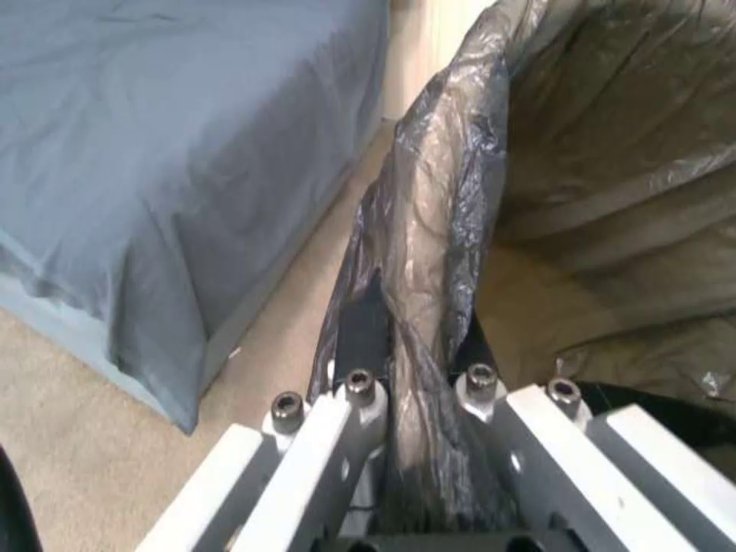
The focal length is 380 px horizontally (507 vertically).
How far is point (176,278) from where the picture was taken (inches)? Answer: 17.0 in.
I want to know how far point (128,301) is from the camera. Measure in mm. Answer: 395 mm.
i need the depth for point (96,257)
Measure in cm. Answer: 38.0 cm.
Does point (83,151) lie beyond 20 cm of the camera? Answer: Yes.
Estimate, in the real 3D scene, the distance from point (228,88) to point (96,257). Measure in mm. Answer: 253 mm.
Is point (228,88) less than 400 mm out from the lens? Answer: No.
